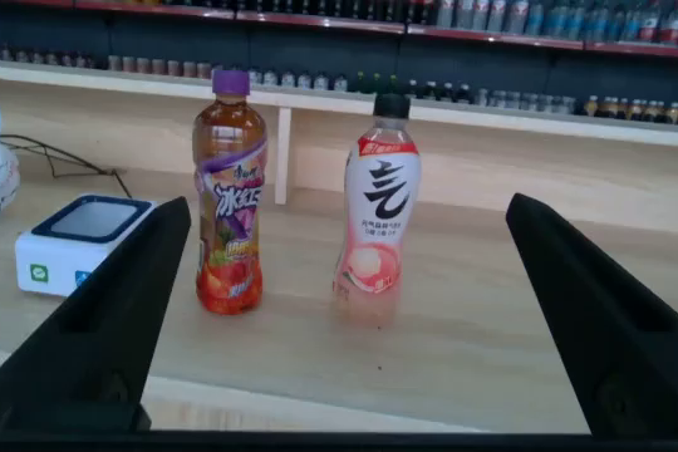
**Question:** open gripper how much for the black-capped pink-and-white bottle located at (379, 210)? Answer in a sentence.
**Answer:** The real width of the black-capped pink-and-white bottle located at (379, 210) is roughly 2.2 inches.

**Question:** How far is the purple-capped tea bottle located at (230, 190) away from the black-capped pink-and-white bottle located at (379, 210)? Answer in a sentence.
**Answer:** The vector from the purple-capped tea bottle located at (230, 190) to the black-capped pink-and-white bottle located at (379, 210) has a length of 4.9 inches.

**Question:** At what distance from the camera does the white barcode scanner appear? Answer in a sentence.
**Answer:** Seen from the camera, the white barcode scanner lies at a depth of 14.9 inches.

